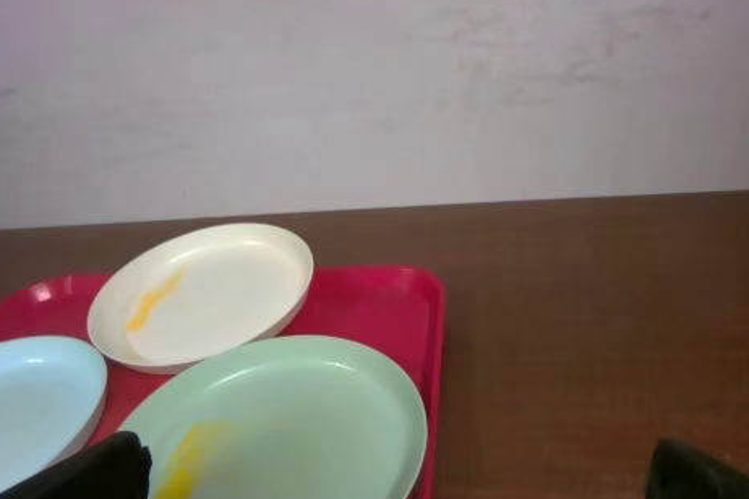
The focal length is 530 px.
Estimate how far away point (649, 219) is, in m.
0.546
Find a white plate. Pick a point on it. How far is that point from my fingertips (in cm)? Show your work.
Where the fingertips would meet: at (393, 461), depth ≈ 9.5 cm
White plate: at (205, 295), depth ≈ 46.6 cm
Ahead = object depth - fingertip depth = 46.6 - 9.5 = 37.1 cm
Right of the fingertips ≈ -16.7 cm
Down from the fingertips ≈ -1.1 cm
Distance = √(ahead² + right² + down²) = √(37.1² + (-16.7)² + (-1.1)²) = 40.7 cm
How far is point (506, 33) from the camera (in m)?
0.530
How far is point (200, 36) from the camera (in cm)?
55.9
